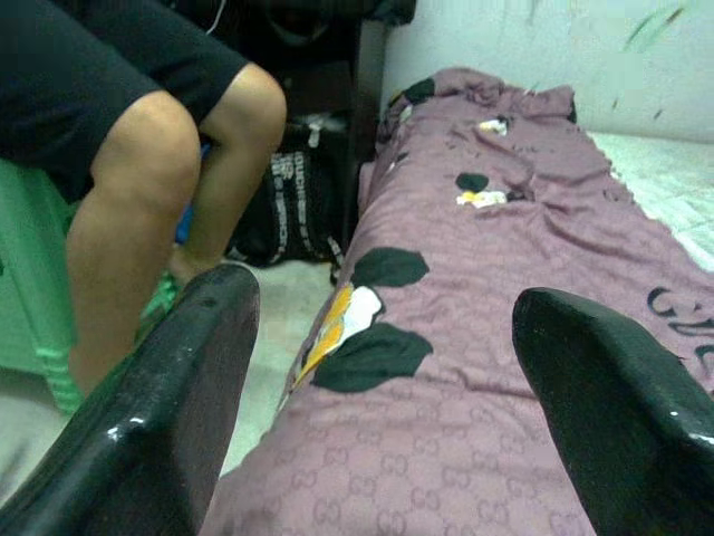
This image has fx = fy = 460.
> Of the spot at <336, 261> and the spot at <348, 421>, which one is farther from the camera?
The spot at <336, 261>
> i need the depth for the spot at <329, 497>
Approx. 0.238 m
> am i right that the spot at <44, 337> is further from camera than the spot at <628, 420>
Yes
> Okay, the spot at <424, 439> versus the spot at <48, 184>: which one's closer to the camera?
The spot at <424, 439>
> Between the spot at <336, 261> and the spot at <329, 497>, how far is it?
Approx. 1.057 m
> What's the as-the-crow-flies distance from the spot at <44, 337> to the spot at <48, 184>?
Approx. 0.251 m
